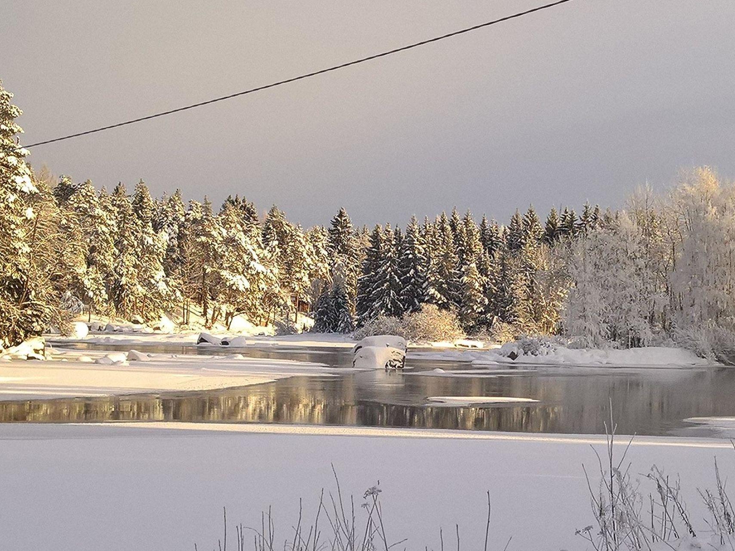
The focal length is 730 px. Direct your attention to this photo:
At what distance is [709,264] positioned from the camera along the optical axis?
41270 mm

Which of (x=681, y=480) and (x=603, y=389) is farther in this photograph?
(x=603, y=389)

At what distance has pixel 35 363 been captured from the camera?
28086 millimetres

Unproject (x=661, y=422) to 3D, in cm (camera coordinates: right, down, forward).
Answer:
(596, 297, 1469)

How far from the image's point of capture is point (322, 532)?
610 centimetres

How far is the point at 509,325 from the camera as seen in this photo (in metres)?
60.5

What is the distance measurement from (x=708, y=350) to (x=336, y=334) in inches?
1686

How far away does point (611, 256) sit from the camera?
42.8 metres

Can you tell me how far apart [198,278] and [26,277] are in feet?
160

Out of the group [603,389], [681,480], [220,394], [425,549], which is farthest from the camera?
[603,389]

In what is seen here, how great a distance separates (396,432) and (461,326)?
5631 centimetres

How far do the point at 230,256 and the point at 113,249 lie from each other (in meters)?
11.5

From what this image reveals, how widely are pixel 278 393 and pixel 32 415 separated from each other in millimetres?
6907

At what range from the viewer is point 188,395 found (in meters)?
19.2

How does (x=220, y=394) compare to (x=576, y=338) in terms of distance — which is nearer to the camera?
(x=220, y=394)

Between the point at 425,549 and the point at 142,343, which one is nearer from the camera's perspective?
the point at 425,549

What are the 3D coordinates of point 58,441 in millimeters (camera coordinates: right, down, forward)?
(-4382, 2363, 10423)

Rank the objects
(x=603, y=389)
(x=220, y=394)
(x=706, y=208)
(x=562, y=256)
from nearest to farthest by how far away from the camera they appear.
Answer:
(x=220, y=394), (x=603, y=389), (x=706, y=208), (x=562, y=256)

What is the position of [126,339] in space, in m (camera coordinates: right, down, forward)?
(-18.89, 5.04, 57.68)

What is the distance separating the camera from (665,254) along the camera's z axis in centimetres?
4440

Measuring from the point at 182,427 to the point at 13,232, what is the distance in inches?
768

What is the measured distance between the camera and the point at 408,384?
23.9 metres

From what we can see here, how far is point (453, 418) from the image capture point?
50.0 feet
